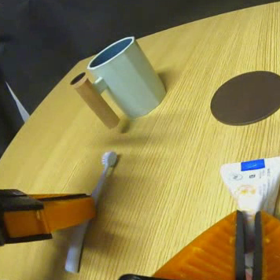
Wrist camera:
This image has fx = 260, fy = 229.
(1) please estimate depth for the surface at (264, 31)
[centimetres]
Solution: approximately 31.6cm
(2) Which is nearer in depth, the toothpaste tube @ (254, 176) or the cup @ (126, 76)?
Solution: the toothpaste tube
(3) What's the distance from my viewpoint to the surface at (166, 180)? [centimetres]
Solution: approximately 23.3cm
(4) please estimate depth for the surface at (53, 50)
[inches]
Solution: approximately 30.5in
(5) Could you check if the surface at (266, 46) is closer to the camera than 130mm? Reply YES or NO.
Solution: NO
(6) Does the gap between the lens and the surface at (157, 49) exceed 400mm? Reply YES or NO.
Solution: YES
